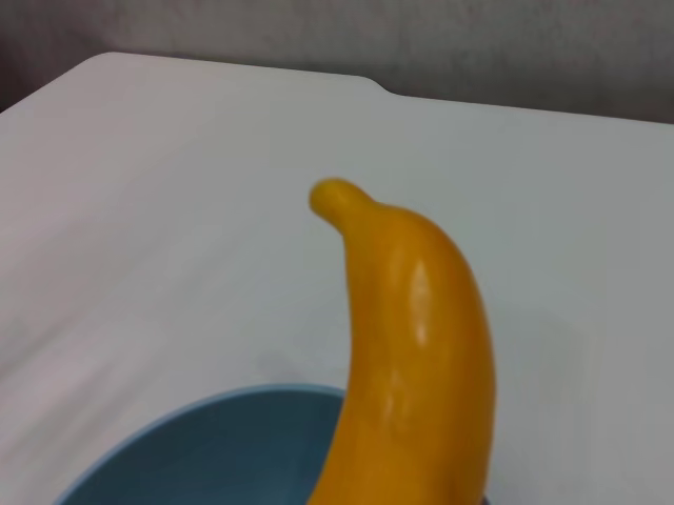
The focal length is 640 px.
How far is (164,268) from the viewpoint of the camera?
44.2 cm

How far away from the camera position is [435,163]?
0.472 m

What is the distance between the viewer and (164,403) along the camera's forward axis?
0.347 metres

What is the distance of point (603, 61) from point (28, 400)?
443mm

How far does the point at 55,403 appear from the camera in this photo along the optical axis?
36.5 centimetres

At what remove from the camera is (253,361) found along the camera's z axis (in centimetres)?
35.7

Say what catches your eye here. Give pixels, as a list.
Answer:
- blue bowl [201,447]
- banana [416,348]

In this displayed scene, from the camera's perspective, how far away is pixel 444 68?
553 mm

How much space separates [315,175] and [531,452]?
28.2 centimetres

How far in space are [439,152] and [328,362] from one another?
0.210 meters

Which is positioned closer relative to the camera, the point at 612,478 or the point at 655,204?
the point at 612,478

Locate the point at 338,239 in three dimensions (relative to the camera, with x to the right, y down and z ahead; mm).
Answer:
(-4, -10, 427)

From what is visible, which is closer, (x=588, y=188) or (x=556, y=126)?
(x=588, y=188)

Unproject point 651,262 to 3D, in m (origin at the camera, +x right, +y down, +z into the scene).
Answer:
(0.168, 0.005, 0.352)

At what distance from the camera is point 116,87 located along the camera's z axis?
0.720 meters

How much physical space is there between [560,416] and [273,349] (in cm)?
15.6

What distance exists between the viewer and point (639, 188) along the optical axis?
0.401 meters
